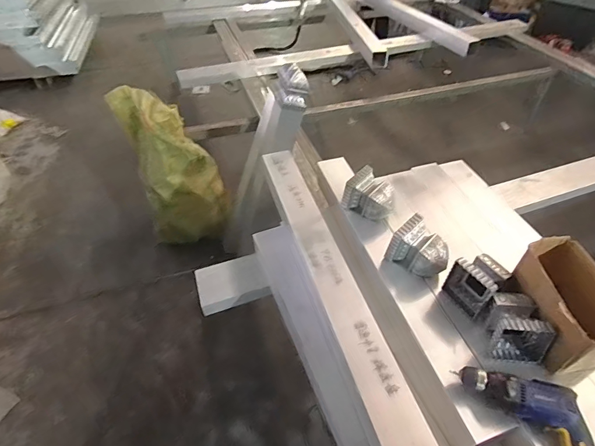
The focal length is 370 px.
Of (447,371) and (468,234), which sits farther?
(468,234)

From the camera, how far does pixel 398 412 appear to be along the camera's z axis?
0.71 metres

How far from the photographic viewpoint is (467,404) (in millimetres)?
702

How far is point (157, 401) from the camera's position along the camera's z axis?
1.52m

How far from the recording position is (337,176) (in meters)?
1.21

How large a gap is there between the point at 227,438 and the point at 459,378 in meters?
1.03

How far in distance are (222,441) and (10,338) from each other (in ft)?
3.35

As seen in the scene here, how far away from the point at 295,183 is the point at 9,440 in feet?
4.59

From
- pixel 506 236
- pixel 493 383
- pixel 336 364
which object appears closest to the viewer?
pixel 493 383

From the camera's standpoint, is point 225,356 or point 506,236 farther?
point 225,356

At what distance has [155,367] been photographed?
162.9 cm

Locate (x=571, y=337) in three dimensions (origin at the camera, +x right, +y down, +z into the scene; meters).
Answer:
(0.529, 0.222, 0.669)

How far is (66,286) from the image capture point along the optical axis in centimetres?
198.0

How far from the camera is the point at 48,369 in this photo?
1629mm

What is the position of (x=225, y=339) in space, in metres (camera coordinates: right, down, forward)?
(-0.317, 0.525, 1.724)

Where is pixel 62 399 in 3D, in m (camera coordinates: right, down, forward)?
(-0.912, 0.694, 1.561)

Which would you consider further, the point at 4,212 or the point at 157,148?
the point at 4,212

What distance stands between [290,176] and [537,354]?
2.726 feet

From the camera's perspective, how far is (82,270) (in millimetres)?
2073

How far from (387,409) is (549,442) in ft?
0.97

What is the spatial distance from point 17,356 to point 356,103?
6.526ft

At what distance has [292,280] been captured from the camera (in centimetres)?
106.8

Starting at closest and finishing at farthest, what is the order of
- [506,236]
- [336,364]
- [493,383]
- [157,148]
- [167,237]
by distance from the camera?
1. [493,383]
2. [336,364]
3. [506,236]
4. [157,148]
5. [167,237]
